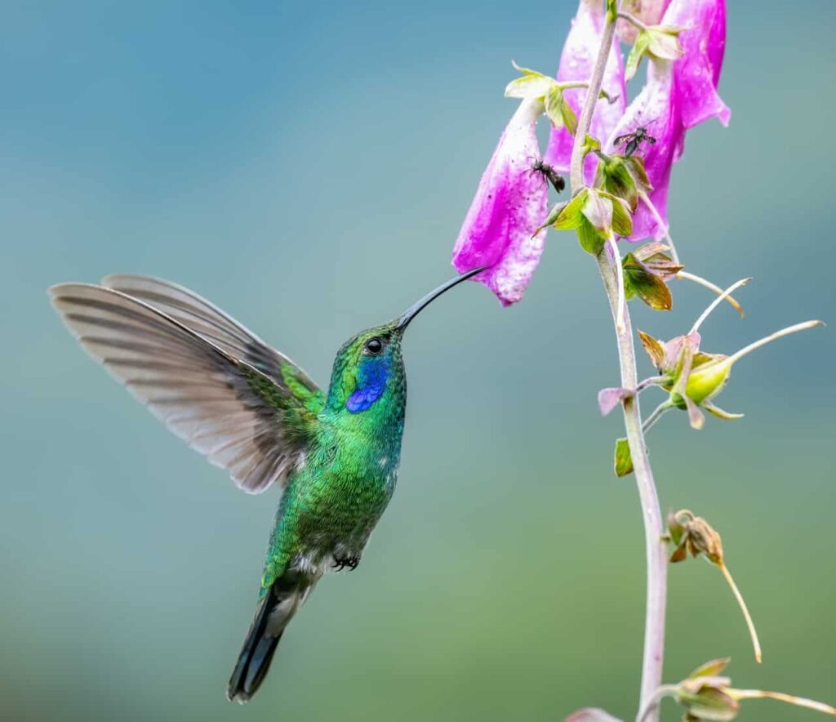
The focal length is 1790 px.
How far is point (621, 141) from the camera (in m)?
0.330
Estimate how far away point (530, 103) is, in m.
0.340
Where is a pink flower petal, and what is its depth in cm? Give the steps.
Location: (507, 212)
Endpoints: (500, 301), (526, 100)
Size in pixels = √((526 − 500)² + (301 − 100)²) = 203 px
True size ≈ 3.8 cm
Distance = focal length × true size ÷ size in pixels = 1790 × 3.8 ÷ 203 = 33.5 cm
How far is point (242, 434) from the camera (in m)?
0.411
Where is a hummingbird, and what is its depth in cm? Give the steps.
Location: (263, 425)
Endpoints: (132, 278), (362, 549)
Size in pixels = √((362 − 132)² + (549 − 278)²) = 355 px
True size ≈ 8.1 cm
Distance = focal length × true size ÷ size in pixels = 1790 × 8.1 ÷ 355 = 40.8 cm
